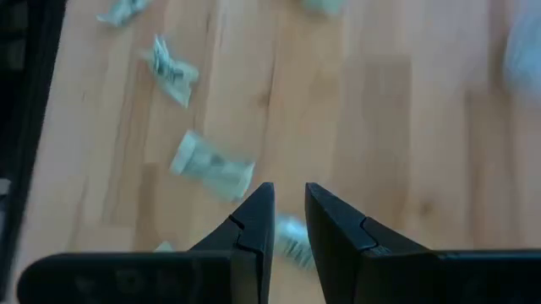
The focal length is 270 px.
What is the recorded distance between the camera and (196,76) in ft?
0.642

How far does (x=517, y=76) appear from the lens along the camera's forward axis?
0.152m

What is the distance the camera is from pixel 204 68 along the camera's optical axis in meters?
0.200

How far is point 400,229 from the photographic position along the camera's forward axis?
0.160 m

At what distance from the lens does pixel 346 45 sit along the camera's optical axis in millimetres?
182

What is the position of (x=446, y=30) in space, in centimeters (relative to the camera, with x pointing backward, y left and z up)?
(-17.0, -11.1, 7.5)

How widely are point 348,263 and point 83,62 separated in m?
0.252

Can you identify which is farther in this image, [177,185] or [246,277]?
[177,185]

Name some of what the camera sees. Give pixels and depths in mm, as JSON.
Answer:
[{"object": "blurred packet", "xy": [291, 245], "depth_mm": 170}]

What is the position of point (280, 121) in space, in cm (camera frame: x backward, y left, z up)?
(-18.4, -0.7, 1.9)

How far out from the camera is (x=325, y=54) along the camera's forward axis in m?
0.184

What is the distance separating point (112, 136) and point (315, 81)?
15.6 cm

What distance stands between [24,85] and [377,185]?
0.940ft

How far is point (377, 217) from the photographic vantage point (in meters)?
0.163

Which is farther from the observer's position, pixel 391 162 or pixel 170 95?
pixel 170 95

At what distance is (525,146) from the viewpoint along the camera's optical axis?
15.3 cm

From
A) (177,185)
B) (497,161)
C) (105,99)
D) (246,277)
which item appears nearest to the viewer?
(246,277)

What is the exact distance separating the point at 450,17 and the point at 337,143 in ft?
0.348
